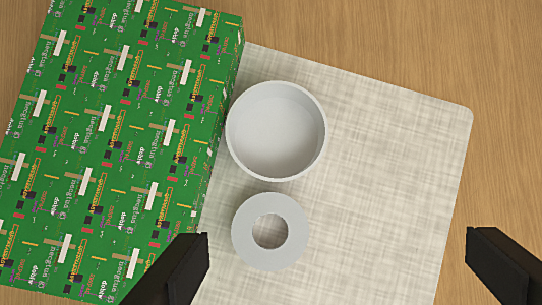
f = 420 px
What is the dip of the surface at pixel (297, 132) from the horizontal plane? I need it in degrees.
0°
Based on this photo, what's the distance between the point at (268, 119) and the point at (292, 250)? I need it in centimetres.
12.5cm
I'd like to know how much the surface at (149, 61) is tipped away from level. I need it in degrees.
0°
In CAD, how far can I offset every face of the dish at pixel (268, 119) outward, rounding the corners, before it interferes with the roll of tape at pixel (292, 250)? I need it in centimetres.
0.9cm
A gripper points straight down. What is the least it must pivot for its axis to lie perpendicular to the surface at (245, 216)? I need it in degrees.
0°
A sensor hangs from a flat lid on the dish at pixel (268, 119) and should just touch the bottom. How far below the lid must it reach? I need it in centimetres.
2.9cm
